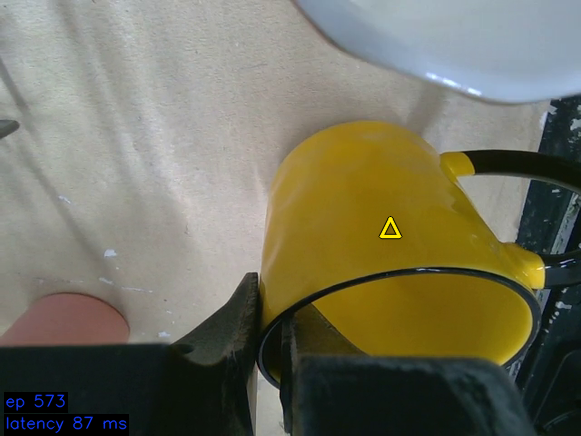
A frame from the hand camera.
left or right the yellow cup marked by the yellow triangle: right
